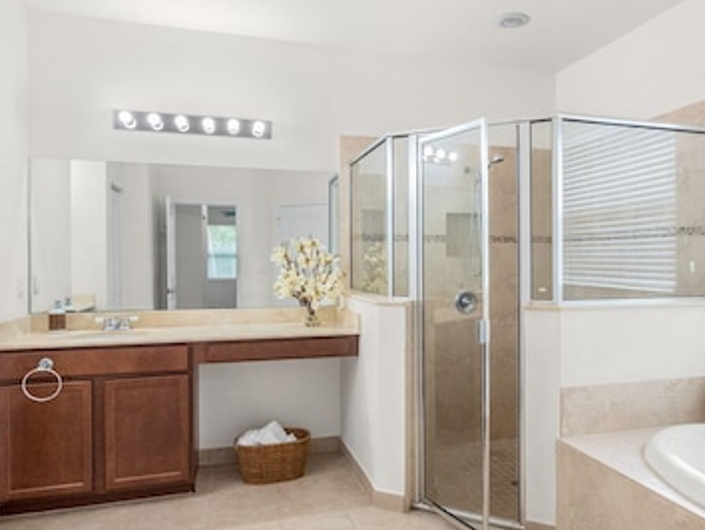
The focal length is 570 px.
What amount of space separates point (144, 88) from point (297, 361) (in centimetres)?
189

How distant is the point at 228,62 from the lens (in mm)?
3607

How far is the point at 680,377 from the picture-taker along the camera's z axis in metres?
2.51

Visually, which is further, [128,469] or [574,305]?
[128,469]

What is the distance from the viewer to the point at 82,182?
137 inches

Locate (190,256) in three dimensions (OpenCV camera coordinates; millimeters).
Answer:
(-963, -60, 3645)

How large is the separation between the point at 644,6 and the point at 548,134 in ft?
3.54

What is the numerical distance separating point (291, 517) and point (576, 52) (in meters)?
3.28

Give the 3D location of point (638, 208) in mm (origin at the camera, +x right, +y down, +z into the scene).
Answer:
(1483, -294, 2770)

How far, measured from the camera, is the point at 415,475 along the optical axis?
2872mm

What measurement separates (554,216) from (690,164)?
803 mm

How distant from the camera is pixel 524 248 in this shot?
8.82ft

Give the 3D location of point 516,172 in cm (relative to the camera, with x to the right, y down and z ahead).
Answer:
(84, -47, 277)

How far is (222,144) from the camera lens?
3.64 meters

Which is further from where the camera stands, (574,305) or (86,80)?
(86,80)

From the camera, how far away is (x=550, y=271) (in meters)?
2.53

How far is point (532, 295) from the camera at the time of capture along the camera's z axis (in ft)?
8.64

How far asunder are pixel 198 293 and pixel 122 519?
127cm

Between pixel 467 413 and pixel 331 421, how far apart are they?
1.34m

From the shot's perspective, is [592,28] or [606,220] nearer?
[606,220]

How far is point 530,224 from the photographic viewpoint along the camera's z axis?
2689 mm
